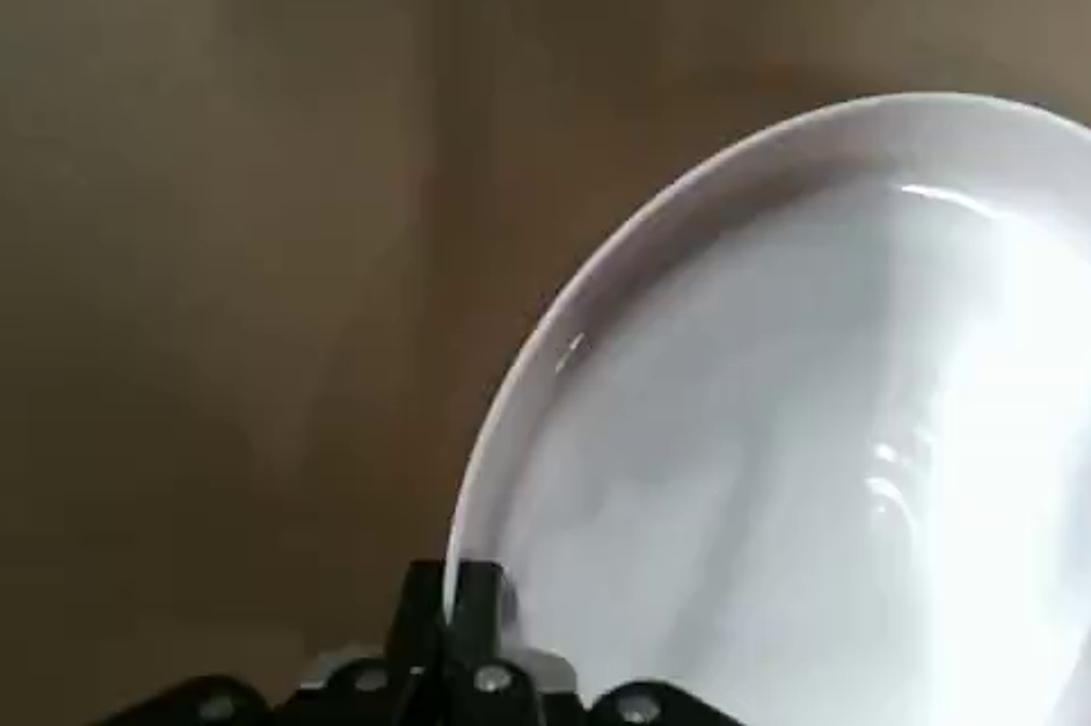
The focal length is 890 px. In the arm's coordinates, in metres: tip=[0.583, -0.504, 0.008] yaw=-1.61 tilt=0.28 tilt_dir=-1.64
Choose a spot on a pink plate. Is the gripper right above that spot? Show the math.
Pink plate: at (843, 451)
Going straight down, the gripper lands at: (449, 593)
Offset right in the image ~ 0.078 m
Offset up in the image ~ 0.022 m
Image right, in the arm's axes = (cos(yaw), sin(yaw)) = (cos(-1.61), sin(-1.61)) = (-0.039, -0.999)
Image up, in the arm's axes = (-sin(yaw), cos(yaw)) = (0.999, -0.039)
Move = offset right * image right + offset up * image up = 0.078 * (-0.039, -0.999) + 0.022 * (0.999, -0.039) = (0.019, -0.079) m
Goal = tip + move = (0.583, -0.504) + (0.019, -0.079) = (0.602, -0.583) m
Length of the move = sqrt(0.019**2 + (-0.079)**2) = 0.081 m
Lined up (within 0.02 m)? 0.081 >= 0.02, so no
